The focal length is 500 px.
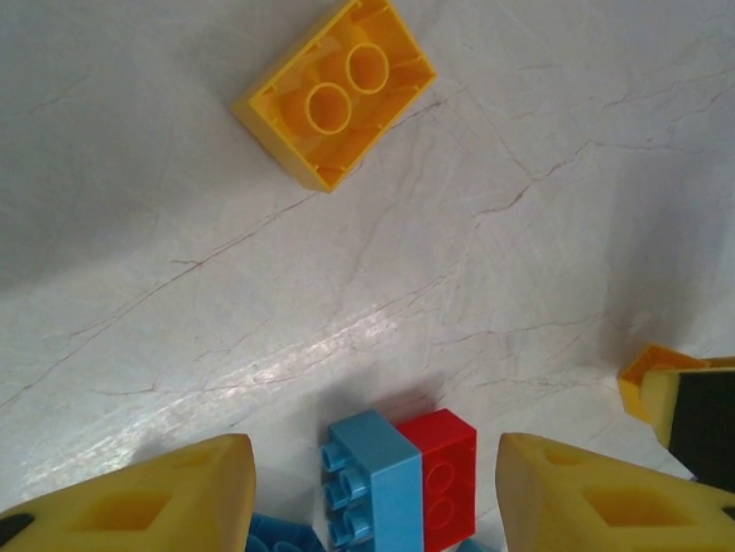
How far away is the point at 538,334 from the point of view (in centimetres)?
22.4

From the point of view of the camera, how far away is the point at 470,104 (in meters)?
0.178

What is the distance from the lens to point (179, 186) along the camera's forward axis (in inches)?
5.40

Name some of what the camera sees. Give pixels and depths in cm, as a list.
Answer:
- blue lego (388, 493): 15.8 cm
- yellow lego (336, 89): 12.9 cm

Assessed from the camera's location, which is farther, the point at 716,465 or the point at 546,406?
the point at 546,406

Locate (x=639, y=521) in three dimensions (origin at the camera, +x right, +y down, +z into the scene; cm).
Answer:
(3.8, 3.4, 6.8)

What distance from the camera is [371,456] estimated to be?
0.161m

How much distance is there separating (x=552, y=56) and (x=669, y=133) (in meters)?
0.090

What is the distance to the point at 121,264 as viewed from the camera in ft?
0.441

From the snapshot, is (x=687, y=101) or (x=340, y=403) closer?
(x=340, y=403)

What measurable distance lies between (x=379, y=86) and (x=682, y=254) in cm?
21.9

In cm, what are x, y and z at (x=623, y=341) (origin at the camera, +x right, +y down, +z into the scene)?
(13.4, 3.4, 25.8)

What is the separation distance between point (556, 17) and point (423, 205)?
0.301ft

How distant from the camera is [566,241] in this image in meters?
0.219

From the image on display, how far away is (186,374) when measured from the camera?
0.491 ft

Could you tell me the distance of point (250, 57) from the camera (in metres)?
0.138

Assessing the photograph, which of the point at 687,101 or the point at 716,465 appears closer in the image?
the point at 716,465

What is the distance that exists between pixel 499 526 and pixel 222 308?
18.1cm
